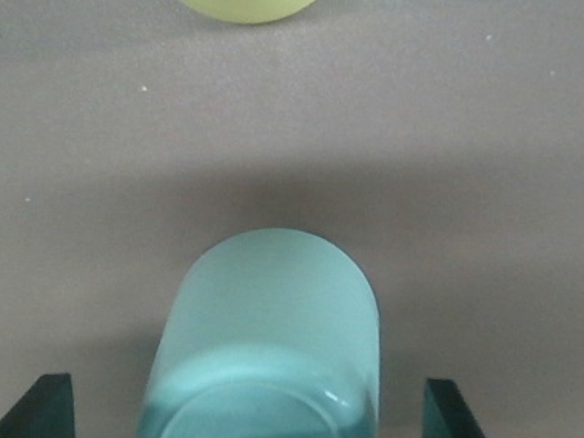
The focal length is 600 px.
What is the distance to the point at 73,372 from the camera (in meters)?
0.22

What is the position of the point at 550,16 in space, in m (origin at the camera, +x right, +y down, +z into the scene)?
(0.086, -0.067, 0.193)

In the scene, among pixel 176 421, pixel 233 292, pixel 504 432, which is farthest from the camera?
pixel 504 432

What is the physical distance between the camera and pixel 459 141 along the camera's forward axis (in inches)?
7.93

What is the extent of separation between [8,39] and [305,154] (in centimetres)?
10.9

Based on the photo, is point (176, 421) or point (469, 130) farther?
point (469, 130)

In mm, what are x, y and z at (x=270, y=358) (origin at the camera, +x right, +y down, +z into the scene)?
(-5, 30, 132)

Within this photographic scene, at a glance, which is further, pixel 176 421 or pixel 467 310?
pixel 467 310

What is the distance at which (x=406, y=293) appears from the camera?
0.696 feet

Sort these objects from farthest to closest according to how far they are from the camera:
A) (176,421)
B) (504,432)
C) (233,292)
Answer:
1. (504,432)
2. (233,292)
3. (176,421)

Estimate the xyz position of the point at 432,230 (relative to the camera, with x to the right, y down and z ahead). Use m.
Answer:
(0.049, 0.004, 0.208)

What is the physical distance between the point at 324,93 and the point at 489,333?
10.3 cm

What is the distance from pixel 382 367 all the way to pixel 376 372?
0.05 m

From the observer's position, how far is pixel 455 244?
208 mm

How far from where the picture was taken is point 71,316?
0.714ft

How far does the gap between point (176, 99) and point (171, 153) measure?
1.9cm

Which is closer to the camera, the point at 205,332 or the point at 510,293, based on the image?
the point at 205,332

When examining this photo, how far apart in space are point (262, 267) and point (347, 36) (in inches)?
3.23

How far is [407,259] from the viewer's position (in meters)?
0.21

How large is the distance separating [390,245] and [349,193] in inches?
0.93

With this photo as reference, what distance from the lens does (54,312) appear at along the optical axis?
21.8 centimetres

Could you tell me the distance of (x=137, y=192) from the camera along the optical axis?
0.683 ft

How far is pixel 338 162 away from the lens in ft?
0.67
